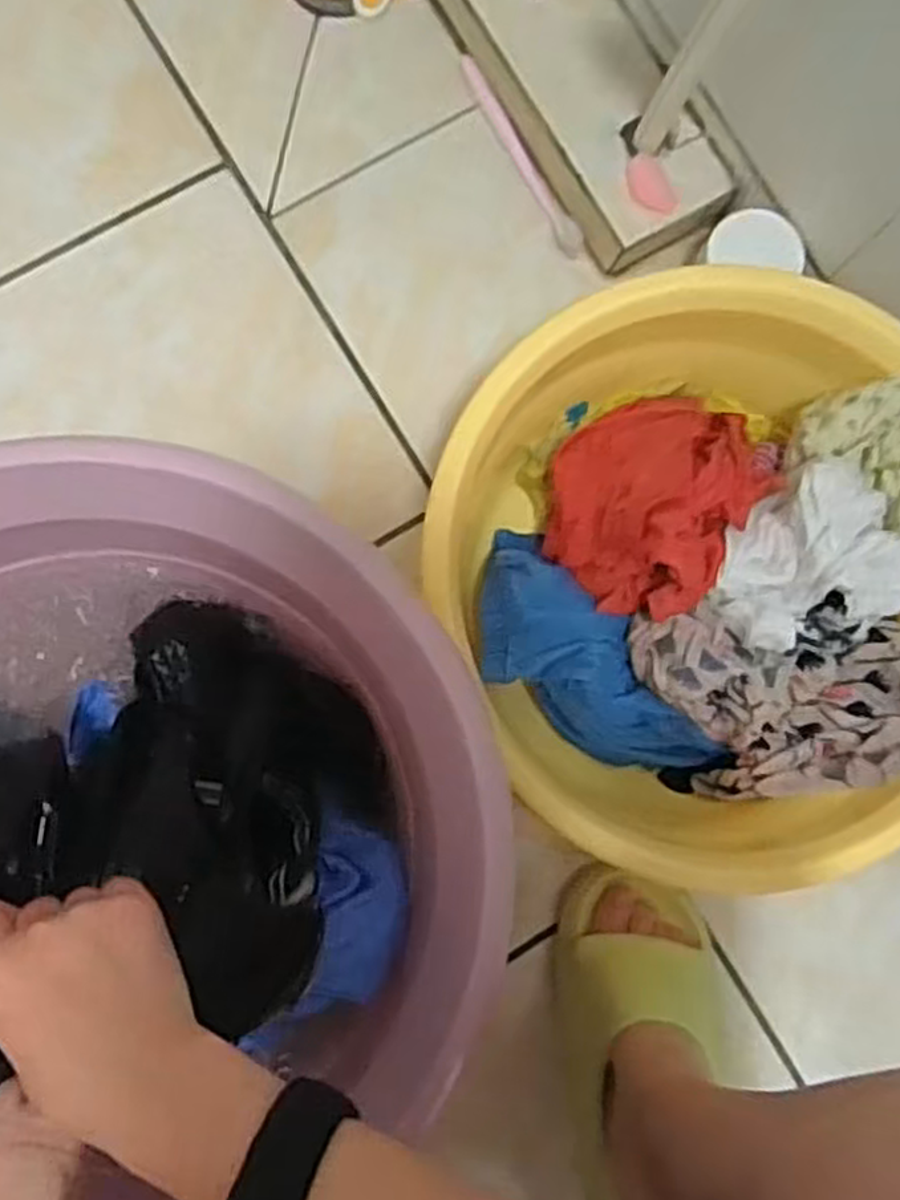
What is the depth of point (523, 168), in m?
0.726
